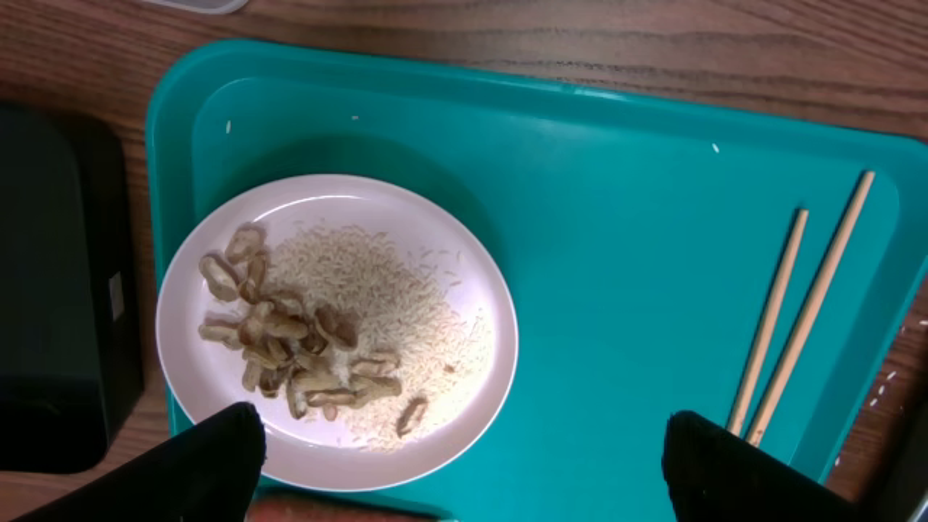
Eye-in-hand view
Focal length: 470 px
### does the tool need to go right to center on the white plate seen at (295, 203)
no

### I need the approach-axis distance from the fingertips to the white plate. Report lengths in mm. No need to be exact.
153

